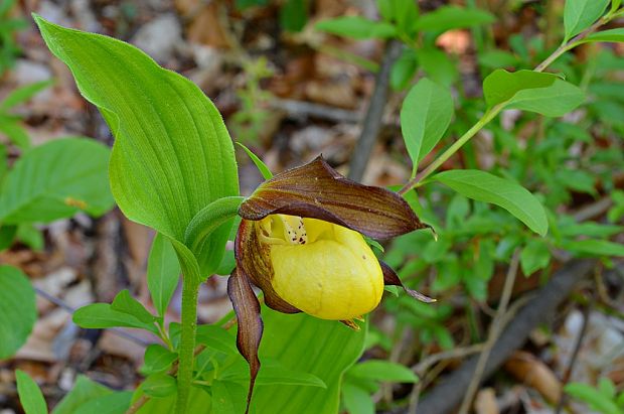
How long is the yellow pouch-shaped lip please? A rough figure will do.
It comes to about 2 inches.
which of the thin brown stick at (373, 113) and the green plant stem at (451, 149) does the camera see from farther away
The thin brown stick is farther.
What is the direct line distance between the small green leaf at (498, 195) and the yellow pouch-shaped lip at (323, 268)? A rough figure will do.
3 inches
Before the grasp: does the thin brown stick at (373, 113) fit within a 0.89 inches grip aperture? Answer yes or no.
Yes
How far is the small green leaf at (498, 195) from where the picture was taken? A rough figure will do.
Maybe 14 inches.
